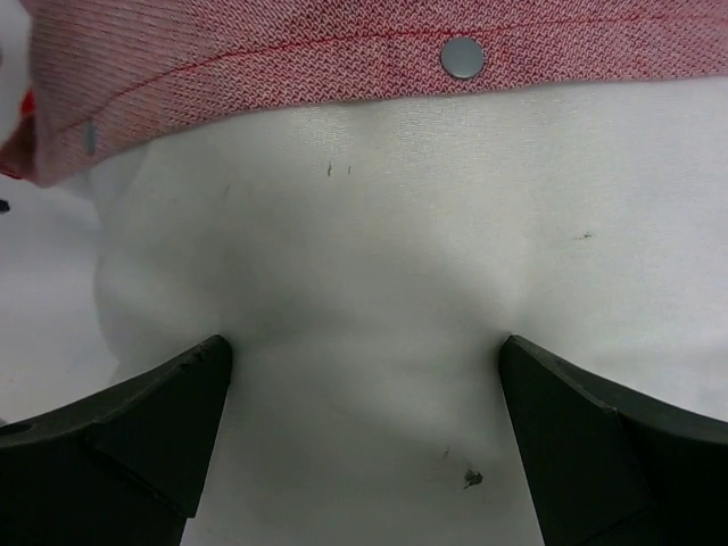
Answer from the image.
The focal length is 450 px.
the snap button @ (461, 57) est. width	1.2 cm.
